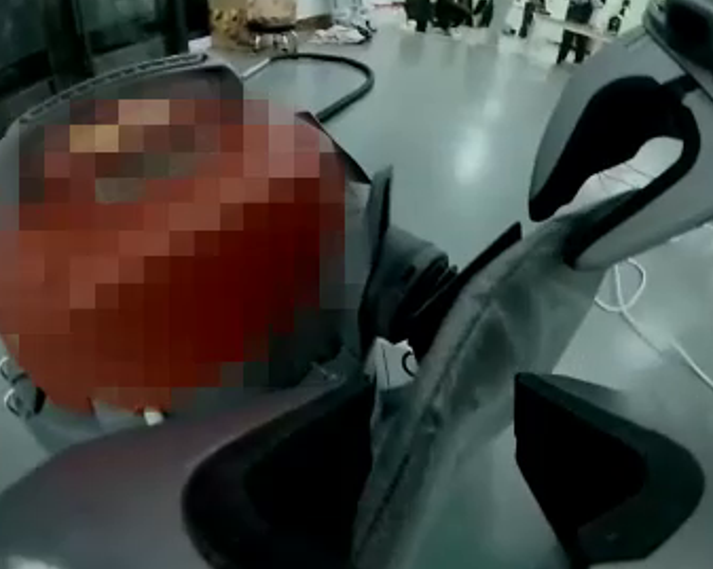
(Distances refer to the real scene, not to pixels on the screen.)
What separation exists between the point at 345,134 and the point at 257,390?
1.083m

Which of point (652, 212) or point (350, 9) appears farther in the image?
point (350, 9)

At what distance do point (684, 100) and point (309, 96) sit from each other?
150.1cm

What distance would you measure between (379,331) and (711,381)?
791mm

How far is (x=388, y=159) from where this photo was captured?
96.5cm

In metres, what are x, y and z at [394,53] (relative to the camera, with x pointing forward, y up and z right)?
(2.046, 1.741, 0.211)

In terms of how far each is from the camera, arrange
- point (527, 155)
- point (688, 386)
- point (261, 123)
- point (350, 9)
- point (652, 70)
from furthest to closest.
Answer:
point (350, 9), point (527, 155), point (688, 386), point (261, 123), point (652, 70)

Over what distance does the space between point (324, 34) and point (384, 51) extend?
56.8cm

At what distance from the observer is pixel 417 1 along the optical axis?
352.9cm

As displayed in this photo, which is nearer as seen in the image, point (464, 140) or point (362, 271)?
point (362, 271)

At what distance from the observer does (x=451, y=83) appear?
1.590 metres

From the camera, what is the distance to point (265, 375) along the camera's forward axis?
156mm

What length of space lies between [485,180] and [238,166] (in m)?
0.924

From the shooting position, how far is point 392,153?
38.92 inches

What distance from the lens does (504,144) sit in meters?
1.075

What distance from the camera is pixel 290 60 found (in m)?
1.769

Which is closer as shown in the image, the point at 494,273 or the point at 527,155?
the point at 494,273

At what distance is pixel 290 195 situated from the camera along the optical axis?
0.470 ft

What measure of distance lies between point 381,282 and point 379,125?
1.143 m

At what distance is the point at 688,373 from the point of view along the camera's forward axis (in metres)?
0.454

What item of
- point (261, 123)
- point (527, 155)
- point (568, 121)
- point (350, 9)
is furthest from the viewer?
point (350, 9)

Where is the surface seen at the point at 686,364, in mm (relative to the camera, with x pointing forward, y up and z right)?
(465, -215, 684)

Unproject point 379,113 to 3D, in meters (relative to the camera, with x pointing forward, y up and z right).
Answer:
(1.216, 0.708, 0.072)
